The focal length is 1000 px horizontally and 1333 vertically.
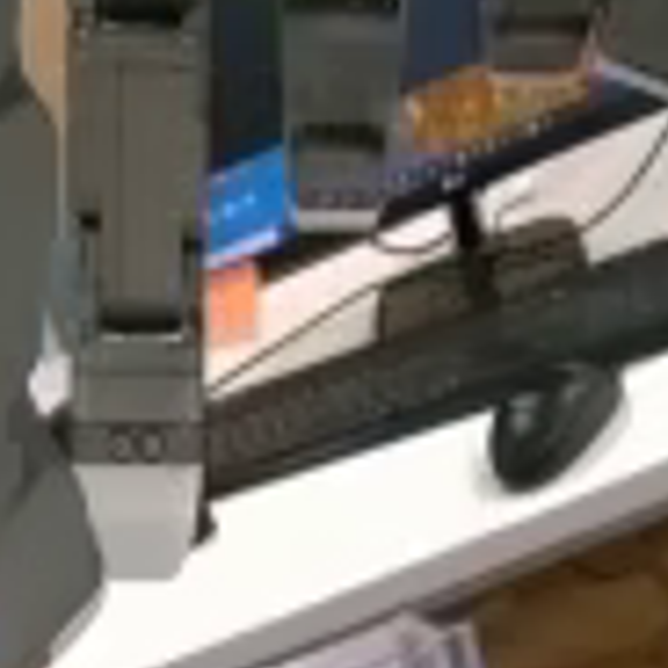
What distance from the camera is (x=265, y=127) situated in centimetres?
96.9

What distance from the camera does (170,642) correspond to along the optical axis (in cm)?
62.1

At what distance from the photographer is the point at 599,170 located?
3.778 ft

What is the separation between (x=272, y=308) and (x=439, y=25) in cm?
37.0

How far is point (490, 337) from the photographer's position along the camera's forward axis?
31.99 inches

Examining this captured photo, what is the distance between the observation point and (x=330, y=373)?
0.885m

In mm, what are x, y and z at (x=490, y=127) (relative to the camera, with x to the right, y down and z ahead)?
(143, -142, 932)

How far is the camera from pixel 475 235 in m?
1.030

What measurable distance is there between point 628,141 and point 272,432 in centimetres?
58.7

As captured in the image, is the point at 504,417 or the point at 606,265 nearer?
the point at 504,417

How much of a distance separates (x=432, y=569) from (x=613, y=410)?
0.147 metres

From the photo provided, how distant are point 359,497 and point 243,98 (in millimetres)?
387

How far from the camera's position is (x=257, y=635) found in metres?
0.602

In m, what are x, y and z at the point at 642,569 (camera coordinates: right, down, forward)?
(0.556, 0.322, 1.802)

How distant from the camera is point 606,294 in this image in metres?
0.794

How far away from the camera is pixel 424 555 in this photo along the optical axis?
0.600 meters

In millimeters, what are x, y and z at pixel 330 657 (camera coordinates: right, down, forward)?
(-1, 68, 275)

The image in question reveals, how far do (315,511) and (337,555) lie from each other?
0.069 meters

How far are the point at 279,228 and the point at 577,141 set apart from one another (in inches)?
11.20

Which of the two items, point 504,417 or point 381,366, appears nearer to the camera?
point 504,417
